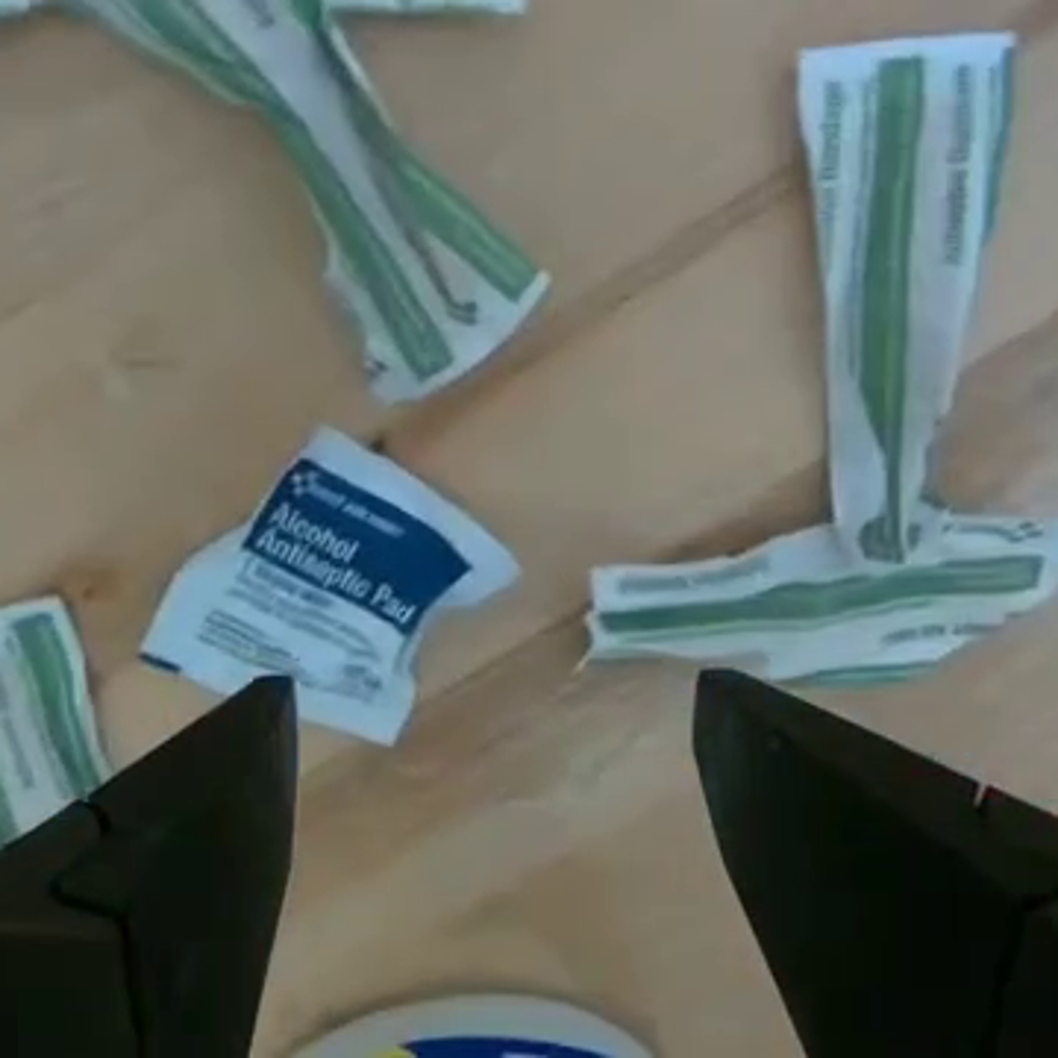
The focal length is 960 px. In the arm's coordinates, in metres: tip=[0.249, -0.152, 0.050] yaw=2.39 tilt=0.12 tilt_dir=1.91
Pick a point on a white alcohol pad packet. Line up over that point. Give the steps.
White alcohol pad packet: pixel (330, 583)
Going straight down, the gripper lands at: (427, 523)
Gap right in the image ≈ -0.017 m
Gap up in the image ≈ -0.010 m
Image right, in the arm's axes = (cos(yaw), sin(yaw)) = (cos(2.39), sin(2.39)) = (-0.731, 0.683)
Image up, in the arm's axes = (-sin(yaw), cos(yaw)) = (-0.683, -0.731)
Move = gap right · image right + gap up · image up = -0.017 · (-0.731, 0.683) + (-0.010) · (-0.683, -0.731) = (0.019, -0.004) m
Target = tip + move = (0.249, -0.152) + (0.019, -0.004) = (0.268, -0.156) m
Length of the move = √(0.019² + (-0.004)²) = 0.019 m
Already lined up (within 0.02 m)? 0.019 < 0.02, so yes
